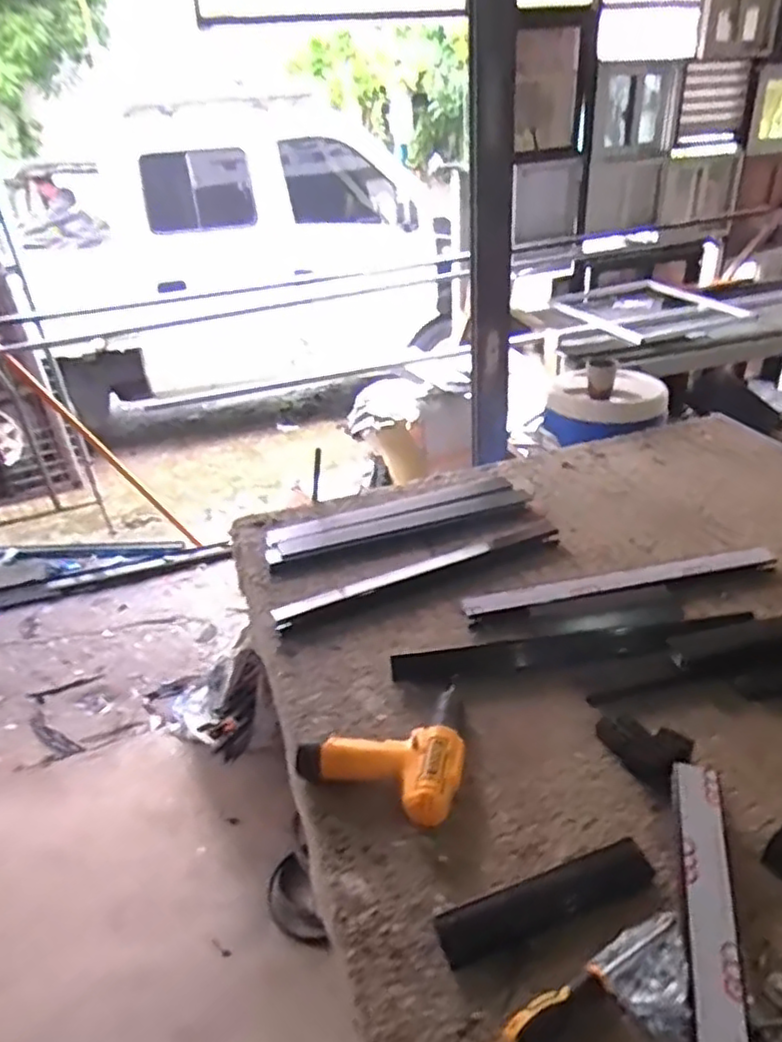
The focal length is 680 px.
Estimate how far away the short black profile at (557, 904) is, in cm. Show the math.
Endpoints: (440, 947), (647, 858)
True size: about 23.4 cm
Apparent size = sqrt((647 - 440)^2 + (947 - 858)^2) = 225 px
Distance from the camera = focal length * true size / apparent size = 680 * 23.4 / 225 = 70.7 cm
